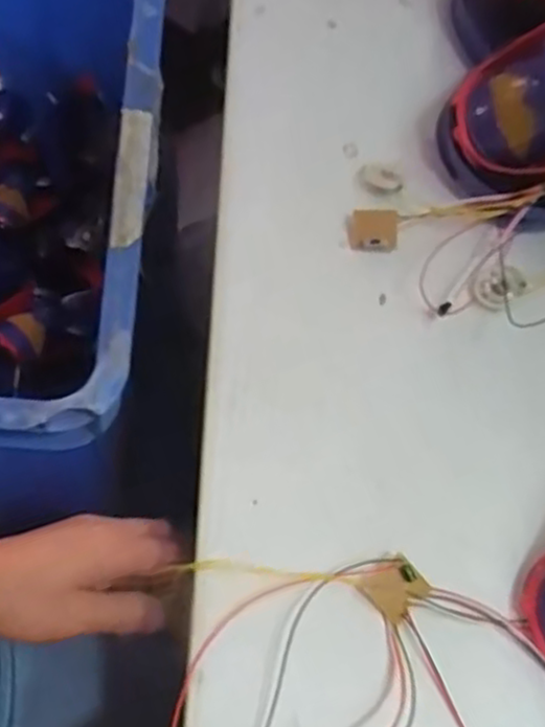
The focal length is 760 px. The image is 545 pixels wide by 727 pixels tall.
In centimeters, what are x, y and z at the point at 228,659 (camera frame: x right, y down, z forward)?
(-2.0, 13.7, 33.6)

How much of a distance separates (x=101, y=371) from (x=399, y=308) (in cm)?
16.5

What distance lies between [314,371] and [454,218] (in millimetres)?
119

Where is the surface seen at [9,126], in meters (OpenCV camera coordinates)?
(-0.248, -0.219, 0.734)

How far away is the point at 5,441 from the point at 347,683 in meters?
0.23

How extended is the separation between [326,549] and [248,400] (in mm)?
86

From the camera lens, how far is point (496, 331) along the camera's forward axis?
0.42 m

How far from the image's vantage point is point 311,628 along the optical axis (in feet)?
1.12

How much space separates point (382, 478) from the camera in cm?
38.5

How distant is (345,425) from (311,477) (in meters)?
0.04

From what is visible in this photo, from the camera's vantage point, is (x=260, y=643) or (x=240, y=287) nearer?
(x=260, y=643)

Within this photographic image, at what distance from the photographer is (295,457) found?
0.38 metres

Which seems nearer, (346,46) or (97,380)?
(97,380)

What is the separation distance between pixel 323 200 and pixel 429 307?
8.7 cm

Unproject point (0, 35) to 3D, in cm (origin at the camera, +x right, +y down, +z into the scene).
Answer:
(-26.0, -30.8, 75.3)

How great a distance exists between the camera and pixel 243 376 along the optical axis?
0.39 metres

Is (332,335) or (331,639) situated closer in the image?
(331,639)

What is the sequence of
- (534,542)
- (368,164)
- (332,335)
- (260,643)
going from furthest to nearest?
(368,164) → (332,335) → (534,542) → (260,643)

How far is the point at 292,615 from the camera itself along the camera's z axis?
340mm

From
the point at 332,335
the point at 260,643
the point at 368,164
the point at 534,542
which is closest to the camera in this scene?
the point at 260,643

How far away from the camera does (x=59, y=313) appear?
2.221ft

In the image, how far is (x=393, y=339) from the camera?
0.42 meters

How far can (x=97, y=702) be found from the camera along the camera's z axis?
46.8cm
